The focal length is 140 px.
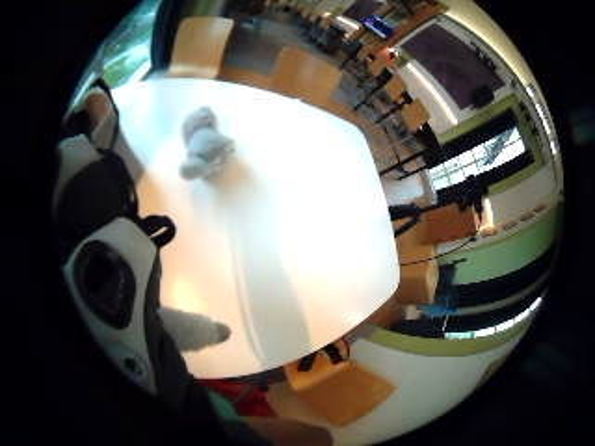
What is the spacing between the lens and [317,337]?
0.836 ft

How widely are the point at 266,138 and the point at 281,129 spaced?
0.06 metres

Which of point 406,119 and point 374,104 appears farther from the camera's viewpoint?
point 374,104

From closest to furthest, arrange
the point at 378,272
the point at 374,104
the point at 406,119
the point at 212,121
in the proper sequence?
the point at 212,121 < the point at 378,272 < the point at 406,119 < the point at 374,104

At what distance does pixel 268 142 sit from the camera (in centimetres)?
32.2

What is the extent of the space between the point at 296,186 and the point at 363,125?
2.57 meters

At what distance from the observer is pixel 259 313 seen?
0.22 m

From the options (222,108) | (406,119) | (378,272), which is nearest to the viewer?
(222,108)

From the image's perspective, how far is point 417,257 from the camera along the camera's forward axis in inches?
57.47

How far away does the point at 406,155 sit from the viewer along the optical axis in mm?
2390

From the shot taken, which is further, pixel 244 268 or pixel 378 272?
pixel 378 272

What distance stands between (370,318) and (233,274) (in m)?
1.94

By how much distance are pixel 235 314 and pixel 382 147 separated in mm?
2892

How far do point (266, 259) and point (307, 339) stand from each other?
8.28 inches

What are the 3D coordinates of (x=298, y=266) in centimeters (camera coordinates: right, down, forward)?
(-0.8, 10.9, 28.2)

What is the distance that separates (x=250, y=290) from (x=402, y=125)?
150.30 inches

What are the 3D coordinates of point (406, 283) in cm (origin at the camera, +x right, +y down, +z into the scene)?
(138.4, 91.9, 145.9)

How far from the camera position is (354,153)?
477 mm

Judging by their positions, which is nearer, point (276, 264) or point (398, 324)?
point (276, 264)

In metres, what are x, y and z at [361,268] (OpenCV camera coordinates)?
(0.166, 0.151, 0.357)

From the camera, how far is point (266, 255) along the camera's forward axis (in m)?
0.26

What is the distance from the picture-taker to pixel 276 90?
83.9 centimetres

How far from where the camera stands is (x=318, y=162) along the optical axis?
380 mm
